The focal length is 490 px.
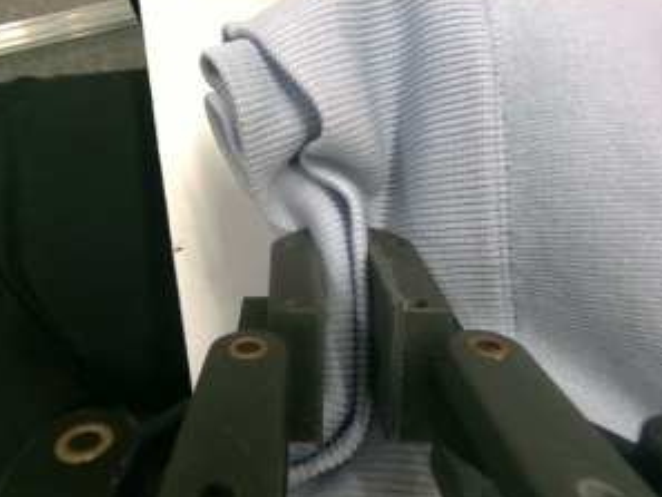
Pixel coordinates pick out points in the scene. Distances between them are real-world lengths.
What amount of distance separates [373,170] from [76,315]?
7.70 inches

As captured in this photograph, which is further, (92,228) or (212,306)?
(92,228)

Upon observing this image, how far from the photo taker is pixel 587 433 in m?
0.059

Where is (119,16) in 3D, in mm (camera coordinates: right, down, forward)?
(-508, -557, 1113)

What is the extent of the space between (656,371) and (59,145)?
289 mm

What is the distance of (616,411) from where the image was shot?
0.431 ft

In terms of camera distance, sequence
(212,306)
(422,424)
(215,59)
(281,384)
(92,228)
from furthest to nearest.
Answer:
(92,228), (212,306), (215,59), (422,424), (281,384)

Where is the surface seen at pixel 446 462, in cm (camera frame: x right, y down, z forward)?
(1.8, 3.3, 7.7)

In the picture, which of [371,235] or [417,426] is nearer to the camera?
[417,426]

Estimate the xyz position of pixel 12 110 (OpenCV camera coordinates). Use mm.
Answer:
(-193, -84, 276)

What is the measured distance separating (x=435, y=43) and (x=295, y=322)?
0.075 m

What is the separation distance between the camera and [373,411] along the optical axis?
0.323ft

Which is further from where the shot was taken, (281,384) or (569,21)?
(569,21)

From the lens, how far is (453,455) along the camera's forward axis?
0.074 metres

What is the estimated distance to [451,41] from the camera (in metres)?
0.112

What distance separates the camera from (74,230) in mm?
251

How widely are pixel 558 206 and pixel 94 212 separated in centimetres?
22.6

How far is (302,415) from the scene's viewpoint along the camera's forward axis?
0.273 feet

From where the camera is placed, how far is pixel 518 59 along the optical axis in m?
0.140

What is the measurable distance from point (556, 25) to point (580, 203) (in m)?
0.064

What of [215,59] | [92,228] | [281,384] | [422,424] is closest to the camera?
[281,384]

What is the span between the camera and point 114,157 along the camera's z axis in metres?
0.267

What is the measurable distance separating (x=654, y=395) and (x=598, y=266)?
0.036 meters
